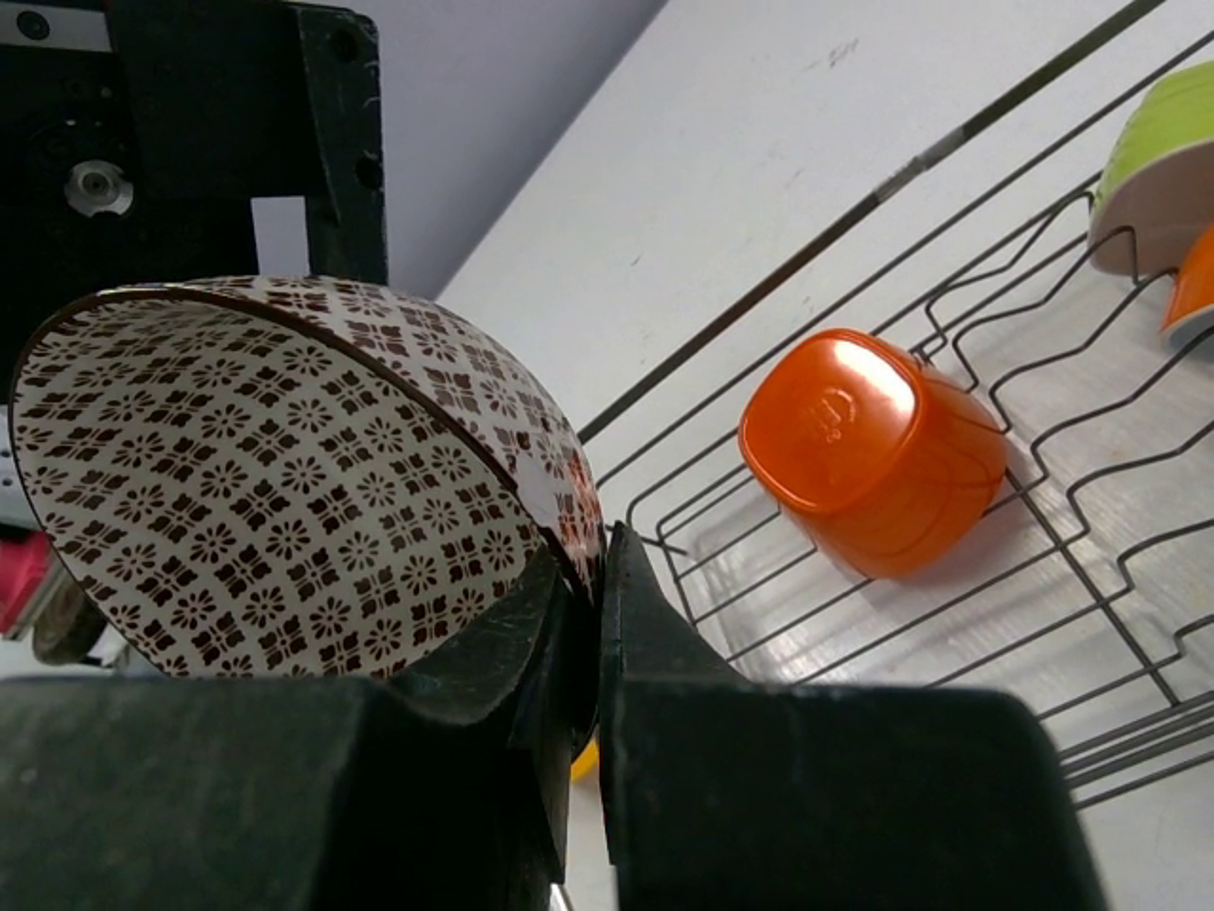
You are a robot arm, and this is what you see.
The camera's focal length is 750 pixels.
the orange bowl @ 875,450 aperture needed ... 11.9 cm
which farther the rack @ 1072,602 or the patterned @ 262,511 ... the rack
